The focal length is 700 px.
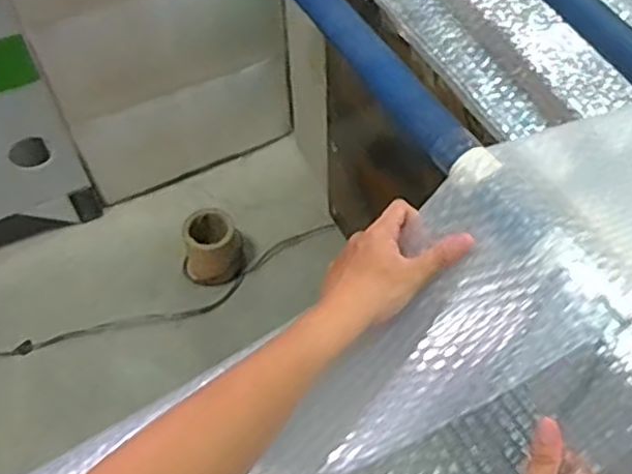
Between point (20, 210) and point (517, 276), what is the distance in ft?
4.042

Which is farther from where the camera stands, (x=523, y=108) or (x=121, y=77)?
(x=121, y=77)

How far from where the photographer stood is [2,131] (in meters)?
1.331

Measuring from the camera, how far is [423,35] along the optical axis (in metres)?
0.752

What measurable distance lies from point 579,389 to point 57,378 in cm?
117.3

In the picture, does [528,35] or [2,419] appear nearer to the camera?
[528,35]

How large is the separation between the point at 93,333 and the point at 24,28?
0.569 metres

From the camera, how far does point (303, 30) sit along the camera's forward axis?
1.448m

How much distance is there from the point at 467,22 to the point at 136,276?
38.37 inches

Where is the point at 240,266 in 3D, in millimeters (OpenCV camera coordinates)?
(-152, 60, 1461)

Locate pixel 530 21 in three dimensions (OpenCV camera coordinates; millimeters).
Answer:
(235, -237, 754)

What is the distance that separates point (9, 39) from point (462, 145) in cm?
93.3

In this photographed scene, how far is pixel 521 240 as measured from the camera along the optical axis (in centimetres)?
49.9

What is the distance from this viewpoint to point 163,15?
1.319m

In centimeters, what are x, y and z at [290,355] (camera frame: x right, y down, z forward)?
(-1.7, 8.1, 48.5)

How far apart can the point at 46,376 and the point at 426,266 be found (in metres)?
1.094

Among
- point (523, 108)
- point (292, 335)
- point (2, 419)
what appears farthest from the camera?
point (2, 419)

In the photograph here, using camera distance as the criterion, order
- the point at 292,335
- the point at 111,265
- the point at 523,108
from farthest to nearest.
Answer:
the point at 111,265
the point at 523,108
the point at 292,335

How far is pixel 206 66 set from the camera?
144.9cm

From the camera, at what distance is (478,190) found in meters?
0.524

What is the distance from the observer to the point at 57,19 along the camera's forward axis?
122.2 centimetres

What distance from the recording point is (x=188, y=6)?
132.4 centimetres
